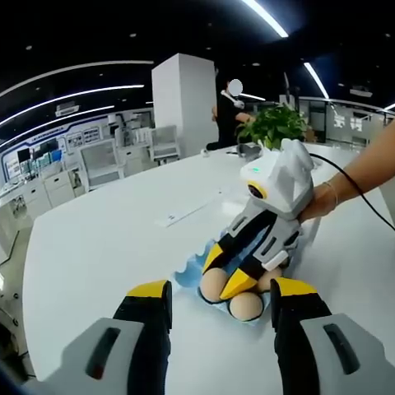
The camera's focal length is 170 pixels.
Measured in 3D, the distance from the paper strip seen at column 187, row 212 to the large white round table seen at column 113, row 238 is 217 mm.
For the potted plant seen at column 273, row 125 versus the paper strip seen at column 187, row 212, closer to the camera is the paper strip.
The tray seen at column 192, row 271 lies at roughly 260 mm from the camera.
Of the spot at column 123, row 289 and the large white round table seen at column 113, row 238, the camera is closer to the spot at column 123, row 289.
